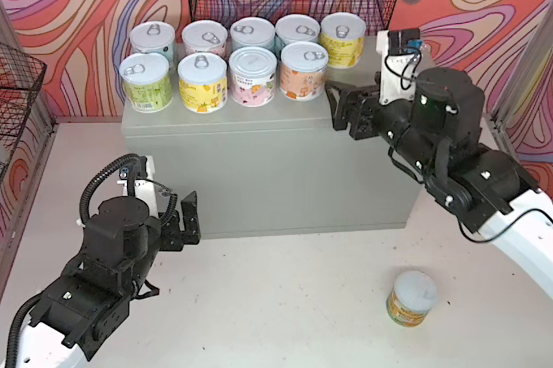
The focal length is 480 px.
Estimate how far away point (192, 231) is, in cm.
67.9
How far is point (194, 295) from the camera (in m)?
0.926
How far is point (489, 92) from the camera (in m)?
1.240
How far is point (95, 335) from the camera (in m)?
0.512
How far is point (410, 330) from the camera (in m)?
0.892
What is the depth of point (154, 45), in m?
0.766
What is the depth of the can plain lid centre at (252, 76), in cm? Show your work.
Real size ≈ 10.3 cm
Edge pixels: (252, 44), (252, 107)
Size in pixels = 107 − 44 = 63 px
Depth = focal length × real size ÷ size in pixels = 480 × 10.3 ÷ 63 = 78.5 cm
